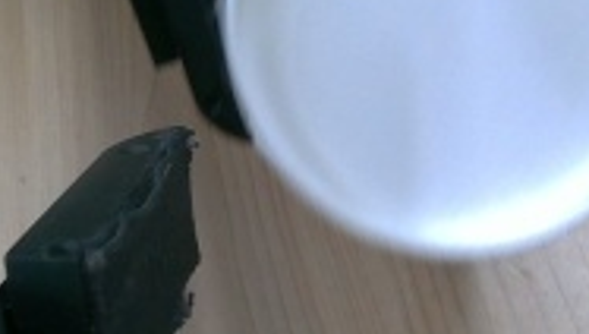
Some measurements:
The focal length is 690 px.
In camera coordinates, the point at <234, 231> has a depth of 19.6cm.
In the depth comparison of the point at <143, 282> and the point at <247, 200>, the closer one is the point at <143, 282>.
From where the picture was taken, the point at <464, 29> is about 9.2cm away.
